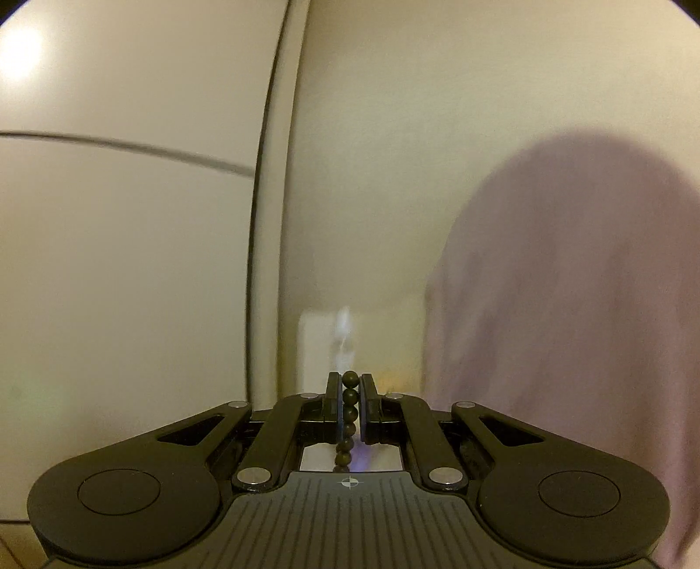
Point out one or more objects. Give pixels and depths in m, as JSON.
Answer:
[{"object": "mauve towel", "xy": [568, 333], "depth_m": 0.275}]

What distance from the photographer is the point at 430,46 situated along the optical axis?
15.48 inches

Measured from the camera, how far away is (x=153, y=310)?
0.46 m

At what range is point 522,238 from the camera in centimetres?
30.8

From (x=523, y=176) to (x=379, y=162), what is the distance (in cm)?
22.5

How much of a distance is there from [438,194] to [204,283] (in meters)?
0.39

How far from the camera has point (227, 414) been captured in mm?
81

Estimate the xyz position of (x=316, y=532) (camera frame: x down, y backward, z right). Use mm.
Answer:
(37, -43, -5)

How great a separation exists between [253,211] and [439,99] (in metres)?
0.38

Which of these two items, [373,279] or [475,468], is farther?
[373,279]

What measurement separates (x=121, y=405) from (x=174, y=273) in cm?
23.6

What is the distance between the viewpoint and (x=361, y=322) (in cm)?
47.5

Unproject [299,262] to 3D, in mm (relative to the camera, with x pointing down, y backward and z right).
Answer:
(-67, -570, -87)

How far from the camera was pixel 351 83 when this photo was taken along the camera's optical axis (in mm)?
498

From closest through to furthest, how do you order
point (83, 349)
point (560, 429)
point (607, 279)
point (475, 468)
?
point (475, 468) < point (607, 279) < point (560, 429) < point (83, 349)

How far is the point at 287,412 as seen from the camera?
0.275 ft

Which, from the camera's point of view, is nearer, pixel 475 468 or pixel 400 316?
pixel 475 468

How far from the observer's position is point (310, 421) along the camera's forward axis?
0.09 meters
